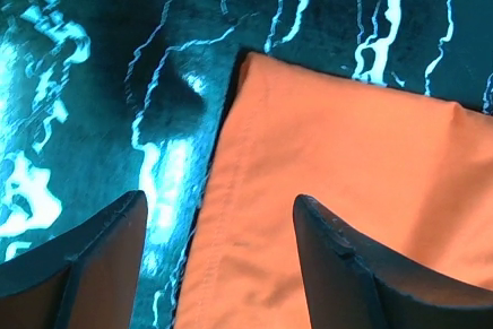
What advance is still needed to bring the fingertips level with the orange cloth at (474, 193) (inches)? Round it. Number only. 3
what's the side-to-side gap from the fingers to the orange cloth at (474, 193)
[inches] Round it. right by 6
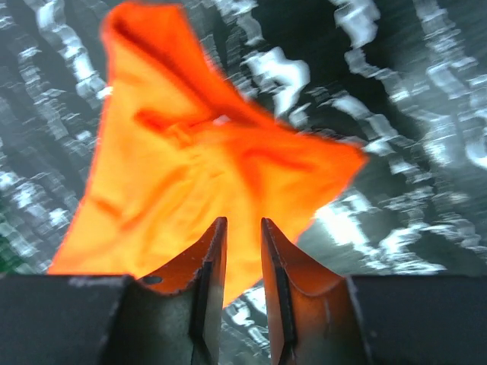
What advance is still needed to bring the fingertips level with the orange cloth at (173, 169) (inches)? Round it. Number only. 3
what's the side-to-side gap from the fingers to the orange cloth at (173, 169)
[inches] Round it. left by 2
